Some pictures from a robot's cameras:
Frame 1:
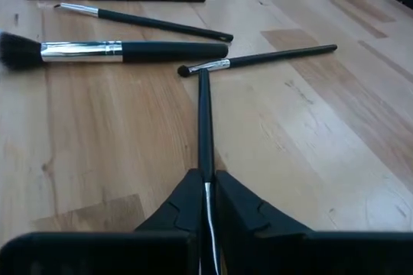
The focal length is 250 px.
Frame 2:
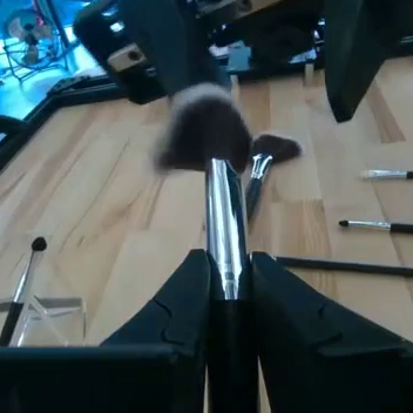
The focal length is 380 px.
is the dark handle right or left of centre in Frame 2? Right
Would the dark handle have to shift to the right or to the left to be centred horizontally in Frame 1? Right
